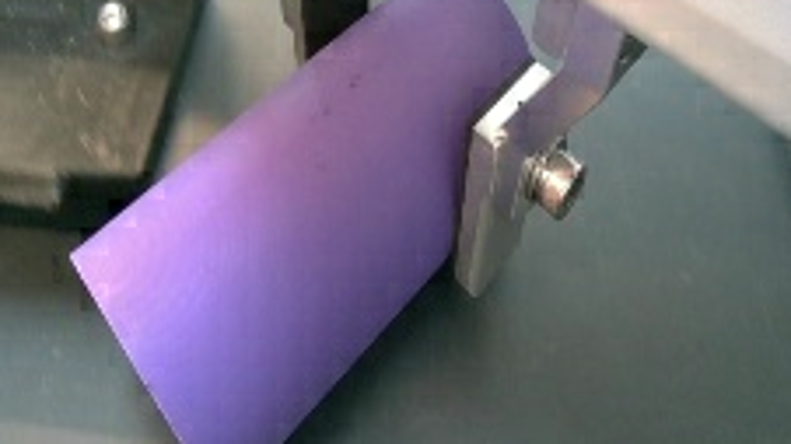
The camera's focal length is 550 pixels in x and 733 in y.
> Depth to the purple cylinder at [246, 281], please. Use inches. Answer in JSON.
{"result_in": 4.3}
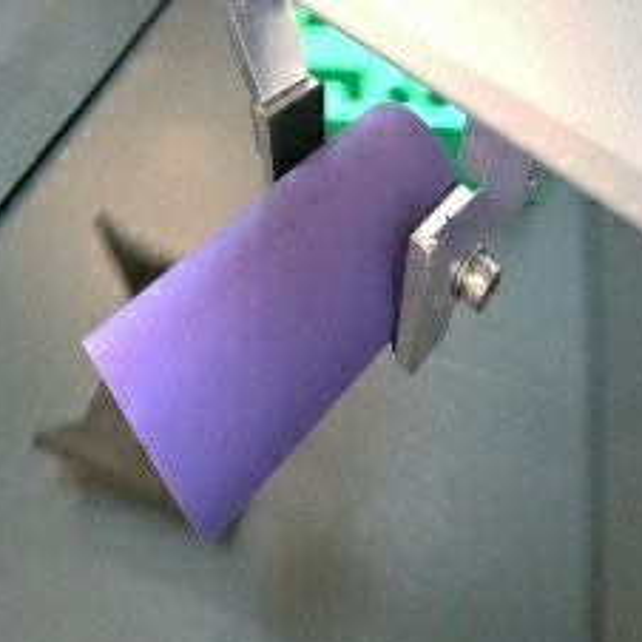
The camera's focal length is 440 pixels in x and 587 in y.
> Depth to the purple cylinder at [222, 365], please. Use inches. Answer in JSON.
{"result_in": 4.0}
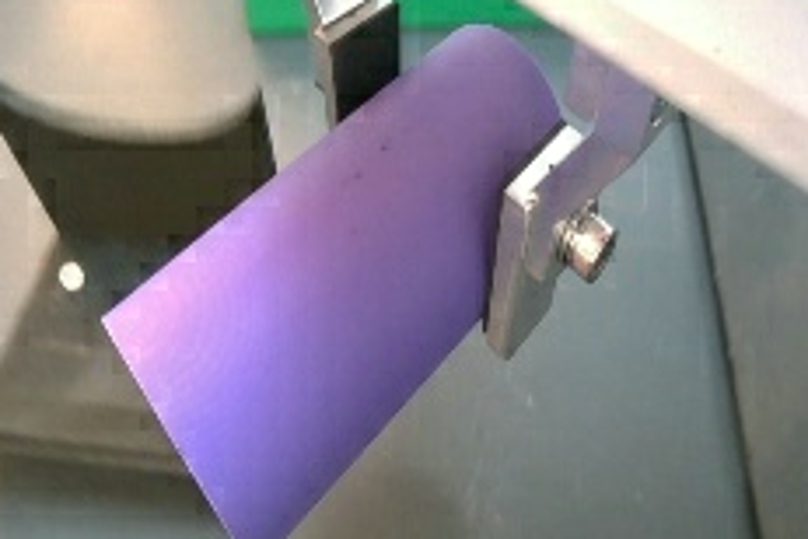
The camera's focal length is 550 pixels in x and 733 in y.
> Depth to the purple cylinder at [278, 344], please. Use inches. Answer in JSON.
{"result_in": 3.9}
